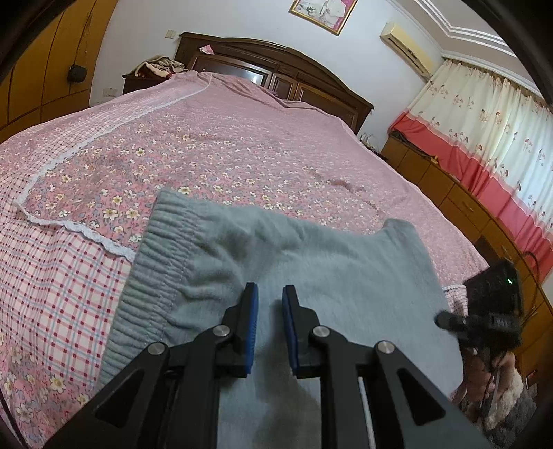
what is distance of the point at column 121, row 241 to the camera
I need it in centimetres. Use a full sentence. The point at column 121, row 241 has a depth from the camera of 11.9 centimetres.
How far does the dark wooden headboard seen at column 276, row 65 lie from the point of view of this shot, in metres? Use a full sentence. The distance between the lens and the dark wooden headboard seen at column 276, row 65 is 1.499 metres.
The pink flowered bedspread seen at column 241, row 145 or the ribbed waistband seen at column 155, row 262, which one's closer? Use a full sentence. Between the ribbed waistband seen at column 155, row 262 and the pink flowered bedspread seen at column 241, row 145, the one closer to the camera is the ribbed waistband.
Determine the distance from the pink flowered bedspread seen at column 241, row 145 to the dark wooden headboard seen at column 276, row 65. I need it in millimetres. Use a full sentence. The Euclidean distance from the pink flowered bedspread seen at column 241, row 145 to the dark wooden headboard seen at column 276, row 65 measures 1865 millimetres.
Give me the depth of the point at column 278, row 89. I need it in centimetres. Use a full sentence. From the viewpoint of this photo, the point at column 278, row 89 is 162.5 centimetres away.
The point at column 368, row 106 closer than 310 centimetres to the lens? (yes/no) Yes
